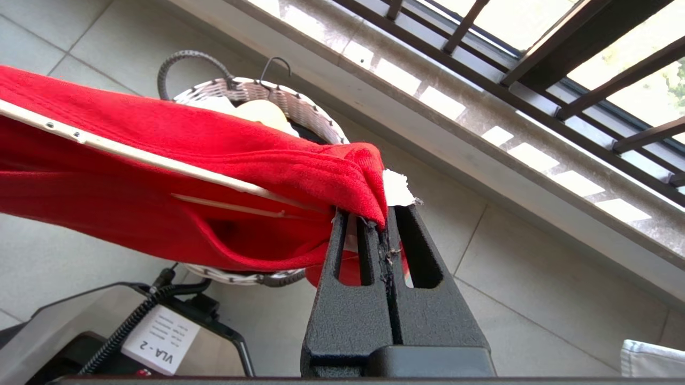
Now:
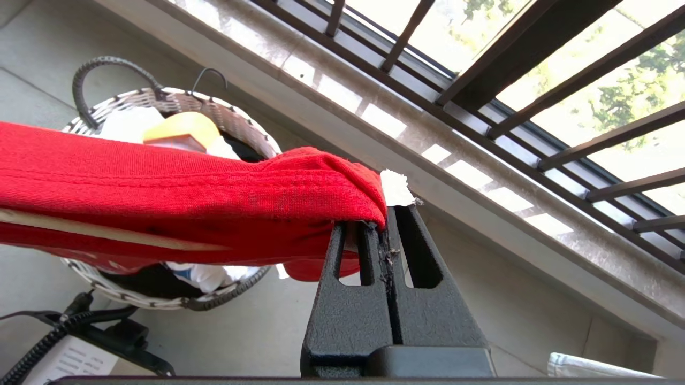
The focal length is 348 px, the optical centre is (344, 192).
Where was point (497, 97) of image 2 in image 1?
[569, 76]
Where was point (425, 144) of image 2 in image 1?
[487, 126]
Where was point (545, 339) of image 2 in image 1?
[612, 331]
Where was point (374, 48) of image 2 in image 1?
[437, 30]
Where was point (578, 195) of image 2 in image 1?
[660, 179]
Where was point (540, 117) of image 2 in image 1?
[617, 96]
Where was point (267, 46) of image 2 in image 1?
[328, 32]
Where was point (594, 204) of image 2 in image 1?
[679, 189]
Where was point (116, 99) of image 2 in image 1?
[193, 90]
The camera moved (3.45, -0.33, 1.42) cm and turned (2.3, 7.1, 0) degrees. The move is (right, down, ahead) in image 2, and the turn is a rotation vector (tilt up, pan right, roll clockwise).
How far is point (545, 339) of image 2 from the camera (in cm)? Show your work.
In image 1: (612, 331)
Lens distortion: small
Corrected for the turn = (612, 331) rotated by (-2.3, -7.1, 0) degrees = (553, 335)
Shift in x = 553 - 545 = 8 px, too small to triangulate
Depth ≈ 100.3 cm
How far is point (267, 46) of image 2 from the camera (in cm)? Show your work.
In image 1: (328, 32)
Lens distortion: small
Corrected for the turn = (328, 32) rotated by (-2.3, -7.1, 0) degrees = (285, 47)
Shift in x = 285 - 267 = 18 px
Pixels from centre = 285 - 344 = -59 px
Depth = (focal length × move right - pixels from centre × move ahead) / shift = (348 × 3.45 - (-59) × 1.42) / 18 = (1200.6 - (-83.78)) / 18 = 1284.38 / 18 = 71.4 cm
